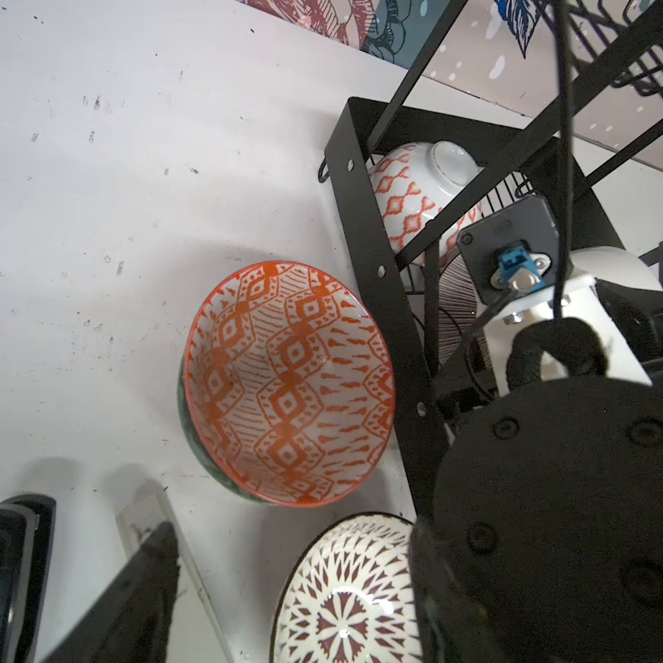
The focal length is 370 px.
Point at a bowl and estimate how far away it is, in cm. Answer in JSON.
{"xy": [288, 371], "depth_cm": 23.7}
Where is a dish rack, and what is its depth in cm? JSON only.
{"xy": [653, 45], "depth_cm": 13.2}
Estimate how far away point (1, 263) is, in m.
0.25
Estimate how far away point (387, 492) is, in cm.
27.1
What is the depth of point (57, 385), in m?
0.23
